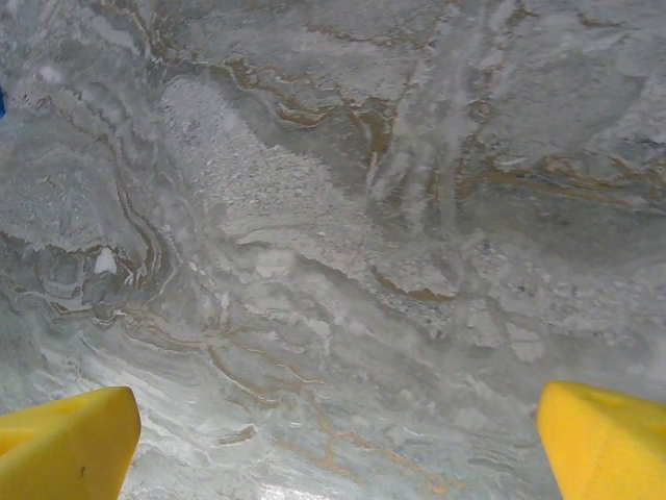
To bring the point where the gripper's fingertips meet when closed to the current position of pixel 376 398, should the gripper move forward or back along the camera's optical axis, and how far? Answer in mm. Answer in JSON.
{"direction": "forward", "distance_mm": 91}

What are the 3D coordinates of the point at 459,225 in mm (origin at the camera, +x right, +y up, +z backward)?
(55, 11, -180)

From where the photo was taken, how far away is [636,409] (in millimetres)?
75

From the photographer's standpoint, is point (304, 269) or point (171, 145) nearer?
point (304, 269)

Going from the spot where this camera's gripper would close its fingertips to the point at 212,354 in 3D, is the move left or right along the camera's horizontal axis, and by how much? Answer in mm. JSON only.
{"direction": "left", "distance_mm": 69}

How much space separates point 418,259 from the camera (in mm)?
185

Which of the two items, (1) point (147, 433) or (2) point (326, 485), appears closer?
(2) point (326, 485)

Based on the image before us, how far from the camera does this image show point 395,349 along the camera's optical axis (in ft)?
0.603

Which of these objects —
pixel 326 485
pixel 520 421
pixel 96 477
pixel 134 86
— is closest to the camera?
pixel 96 477

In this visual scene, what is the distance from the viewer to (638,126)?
15.7cm

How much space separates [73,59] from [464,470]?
387 mm

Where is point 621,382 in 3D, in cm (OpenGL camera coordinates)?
(10.6, -4.9, -14.8)

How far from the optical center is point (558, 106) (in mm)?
169

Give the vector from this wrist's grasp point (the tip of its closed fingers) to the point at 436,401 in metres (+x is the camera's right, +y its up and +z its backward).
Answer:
(0.043, -0.029, -0.080)

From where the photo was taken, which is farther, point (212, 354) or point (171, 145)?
point (171, 145)

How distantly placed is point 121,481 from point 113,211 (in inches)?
8.94

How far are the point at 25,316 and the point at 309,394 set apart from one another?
242mm

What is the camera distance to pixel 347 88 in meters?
0.213

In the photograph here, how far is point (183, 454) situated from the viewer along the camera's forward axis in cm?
22.4

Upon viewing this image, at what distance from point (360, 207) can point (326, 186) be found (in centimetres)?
2.3

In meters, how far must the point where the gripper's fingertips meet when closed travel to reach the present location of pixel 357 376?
0.099

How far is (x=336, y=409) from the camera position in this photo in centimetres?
19.2

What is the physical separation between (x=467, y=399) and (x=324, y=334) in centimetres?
7.1

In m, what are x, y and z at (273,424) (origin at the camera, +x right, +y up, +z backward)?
(-0.031, -0.088, -0.204)

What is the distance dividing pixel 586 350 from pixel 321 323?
4.46 inches

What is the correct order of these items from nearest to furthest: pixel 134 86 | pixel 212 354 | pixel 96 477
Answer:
1. pixel 96 477
2. pixel 212 354
3. pixel 134 86

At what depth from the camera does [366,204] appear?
0.199 m
